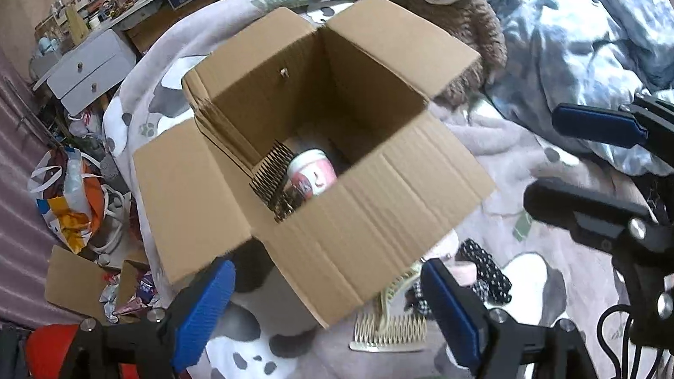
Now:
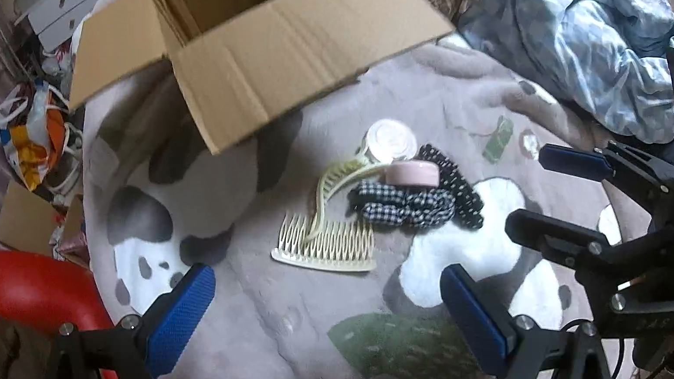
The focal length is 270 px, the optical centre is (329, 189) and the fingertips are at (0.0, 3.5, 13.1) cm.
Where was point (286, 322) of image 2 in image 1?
out of view
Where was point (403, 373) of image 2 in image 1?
out of view
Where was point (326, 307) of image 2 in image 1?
[392, 377]
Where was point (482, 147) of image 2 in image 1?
[512, 227]
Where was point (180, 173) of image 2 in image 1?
[258, 282]
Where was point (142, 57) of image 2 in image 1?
[231, 237]
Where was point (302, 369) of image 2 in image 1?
out of view
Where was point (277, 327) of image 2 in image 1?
out of view
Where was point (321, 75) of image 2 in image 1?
[397, 264]
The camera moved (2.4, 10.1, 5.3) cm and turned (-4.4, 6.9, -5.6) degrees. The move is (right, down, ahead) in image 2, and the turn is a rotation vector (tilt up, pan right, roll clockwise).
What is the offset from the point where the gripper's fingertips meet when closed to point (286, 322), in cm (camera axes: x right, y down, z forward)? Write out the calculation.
Match in image 1: out of view, so can't triangulate
Depth ≈ 21.3 cm
Right of the camera ≈ -3.7 cm
Down from the camera ≈ 11.6 cm
From the fingertips = (right, down, depth) − fingertips = (-3.7, 11.6, 21.3) − (0.0, 3.5, 13.1) = (-3.7, 8.1, 8.2) cm
Between the fingers? no
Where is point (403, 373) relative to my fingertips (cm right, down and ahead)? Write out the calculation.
Match in image 1: out of view, so can't triangulate
Depth ≈ 20.1 cm
Right of the camera ≈ 6.8 cm
Down from the camera ≈ 17.1 cm
From the fingertips = (right, down, depth) − fingertips = (6.8, 17.1, 20.1) − (0.0, 3.5, 13.1) = (6.8, 13.6, 7.0) cm
Between the fingers? no
